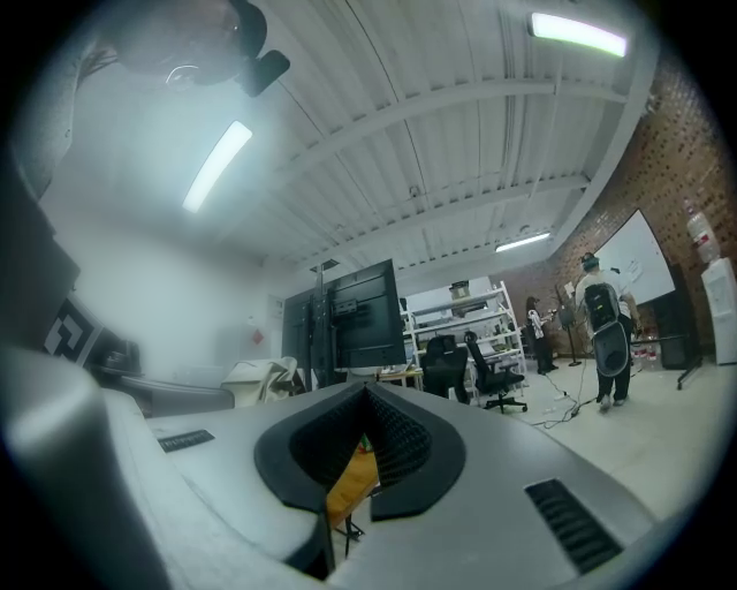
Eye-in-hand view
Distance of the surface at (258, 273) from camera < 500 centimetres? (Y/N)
Y
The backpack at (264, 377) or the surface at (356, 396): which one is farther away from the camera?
The backpack at (264, 377)
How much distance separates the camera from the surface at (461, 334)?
362 centimetres
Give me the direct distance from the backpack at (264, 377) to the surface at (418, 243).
329 centimetres
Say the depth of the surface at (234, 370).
64 centimetres
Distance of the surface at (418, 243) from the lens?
326 centimetres
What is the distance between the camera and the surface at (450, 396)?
147 centimetres
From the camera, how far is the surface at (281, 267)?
314 centimetres
